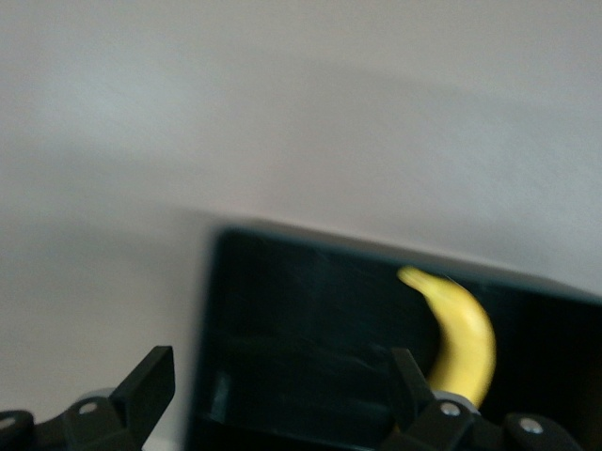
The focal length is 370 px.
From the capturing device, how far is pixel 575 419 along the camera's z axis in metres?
0.355

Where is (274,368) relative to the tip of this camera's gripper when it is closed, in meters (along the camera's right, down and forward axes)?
(-0.020, 0.078, 0.203)

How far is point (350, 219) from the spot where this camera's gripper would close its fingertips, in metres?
0.199

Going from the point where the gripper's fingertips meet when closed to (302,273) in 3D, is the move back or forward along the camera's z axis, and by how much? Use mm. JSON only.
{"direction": "forward", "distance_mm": 186}

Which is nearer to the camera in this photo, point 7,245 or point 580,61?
point 580,61

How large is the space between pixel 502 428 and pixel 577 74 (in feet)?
1.117

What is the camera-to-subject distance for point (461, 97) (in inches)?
12.64

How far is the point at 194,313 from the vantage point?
0.360 meters

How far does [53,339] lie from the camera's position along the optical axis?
36.8 cm

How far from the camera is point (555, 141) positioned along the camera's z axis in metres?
0.326

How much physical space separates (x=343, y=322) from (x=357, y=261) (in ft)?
0.206

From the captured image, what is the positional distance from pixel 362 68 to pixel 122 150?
0.755 feet

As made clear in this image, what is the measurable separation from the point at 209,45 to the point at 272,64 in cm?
5.8

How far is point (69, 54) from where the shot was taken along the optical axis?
1.054 feet

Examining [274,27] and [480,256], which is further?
[480,256]

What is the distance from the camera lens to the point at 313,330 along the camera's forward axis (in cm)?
35.9

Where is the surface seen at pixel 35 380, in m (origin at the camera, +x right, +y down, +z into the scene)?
(-0.279, 0.157, 0.376)

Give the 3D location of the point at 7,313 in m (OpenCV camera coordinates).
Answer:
(-0.298, 0.085, 0.364)

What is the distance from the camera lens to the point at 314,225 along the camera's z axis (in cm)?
34.3

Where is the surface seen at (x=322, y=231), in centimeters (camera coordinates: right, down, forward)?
(1.7, 0.2, 34.4)

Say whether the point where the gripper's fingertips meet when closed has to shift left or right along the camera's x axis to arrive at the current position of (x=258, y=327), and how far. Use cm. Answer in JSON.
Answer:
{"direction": "left", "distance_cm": 3.5}

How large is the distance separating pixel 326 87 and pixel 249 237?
153 mm

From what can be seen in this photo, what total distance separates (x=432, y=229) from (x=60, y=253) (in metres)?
0.358

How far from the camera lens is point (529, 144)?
32.6cm
